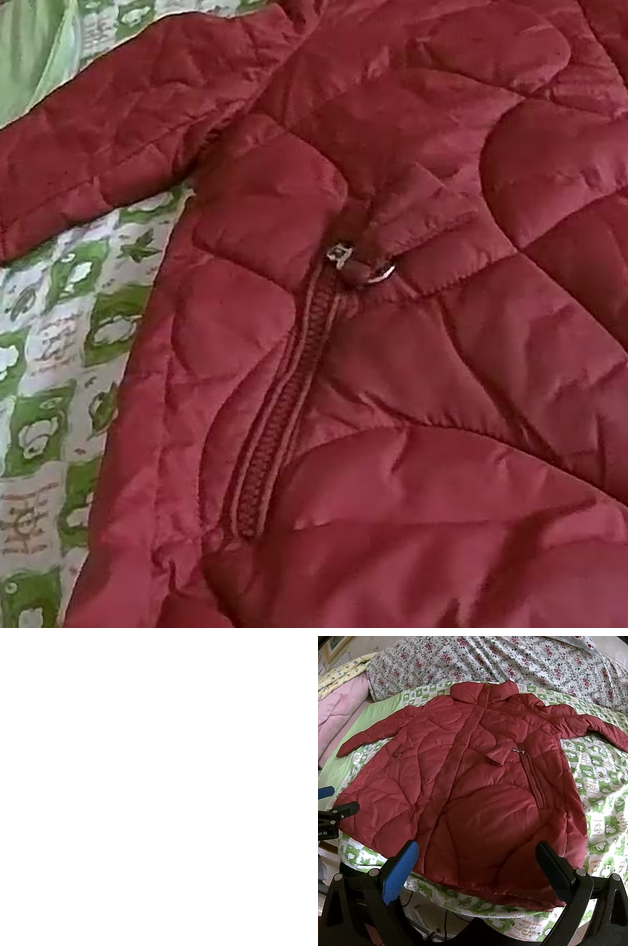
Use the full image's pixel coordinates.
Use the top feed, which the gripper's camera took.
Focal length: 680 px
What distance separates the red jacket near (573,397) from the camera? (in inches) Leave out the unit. 8.7
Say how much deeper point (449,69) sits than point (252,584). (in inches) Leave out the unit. 6.2
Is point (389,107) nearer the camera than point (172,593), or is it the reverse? point (172,593)
